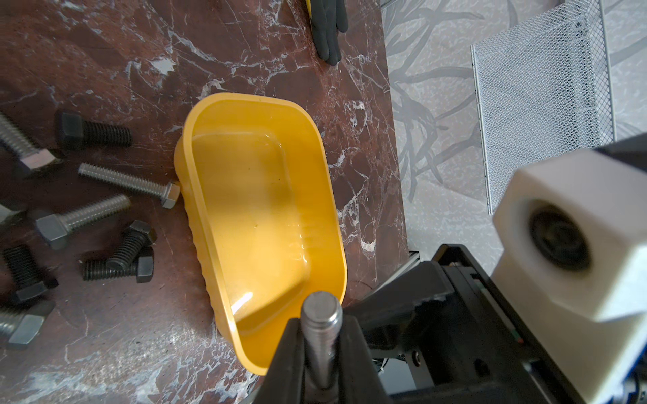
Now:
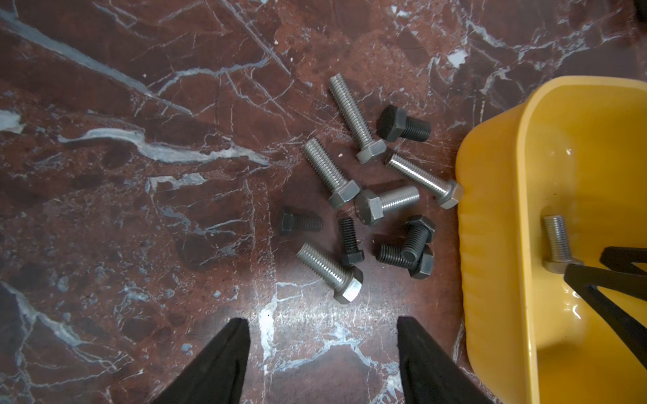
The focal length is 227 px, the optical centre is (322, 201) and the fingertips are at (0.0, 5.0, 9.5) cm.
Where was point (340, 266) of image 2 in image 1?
[9, 308]
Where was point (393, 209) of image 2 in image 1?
[89, 223]
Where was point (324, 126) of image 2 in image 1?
out of view
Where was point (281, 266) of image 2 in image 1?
out of view
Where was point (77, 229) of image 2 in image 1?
out of view
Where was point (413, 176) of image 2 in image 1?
[118, 184]
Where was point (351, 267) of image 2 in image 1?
[33, 302]
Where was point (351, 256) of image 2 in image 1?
[23, 291]
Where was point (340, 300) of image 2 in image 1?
[13, 348]
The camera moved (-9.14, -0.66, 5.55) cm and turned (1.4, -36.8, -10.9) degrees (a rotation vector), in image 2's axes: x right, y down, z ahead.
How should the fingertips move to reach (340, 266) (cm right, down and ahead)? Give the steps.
In image 1: (9, 308)
Lens distortion: small
With the camera's turn undone = (9, 308) rotated by (-1.4, 36.8, 10.9) degrees = (243, 244)
Parallax in x = 243 - 340 = -97 px
Pixels from centre = 243 - 322 = -79 px
Depth = (focal length * move right - pixels from centre * move ahead) / parallax = (227 * (-9.14) - (-79) * 5.55) / (-97) = (-2074.78 - (-438.45)) / (-97) = -1636.33 / (-97) = 16.9 cm
Right of the camera: about 1.4 cm
Down from the camera: about 4.5 cm
Offset = (right, down, depth) - fingertips = (1.4, 4.5, 16.9) - (0.0, 5.0, 9.5) = (1.4, -0.5, 7.4) cm
Between the fingers? no
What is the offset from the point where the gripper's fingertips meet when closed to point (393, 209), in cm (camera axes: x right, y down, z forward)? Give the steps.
In image 1: (89, 223)
Lens distortion: small
With the camera's turn undone = (89, 223) rotated by (-1.4, 36.8, 10.9) degrees = (285, 202)
Parallax in x = 285 - 393 = -108 px
Pixels from centre = 285 - 322 = -37 px
Depth = (focal length * move right - pixels from centre * move ahead) / parallax = (227 * (-9.14) - (-37) * 5.55) / (-108) = (-2074.78 - (-205.35)) / (-108) = -1869.43 / (-108) = 17.3 cm
Right of the camera = (x - centre x) * depth / focal length = (393 - 322) * 17.3 / 227 = 5.4 cm
Down from the camera = (y - centre y) * depth / focal length = (209 - 201) * 17.3 / 227 = 0.6 cm
Offset = (right, down, depth) - fingertips = (5.4, 0.6, 17.3) - (0.0, 5.0, 9.5) = (5.4, -4.4, 7.8) cm
Between the fingers? no
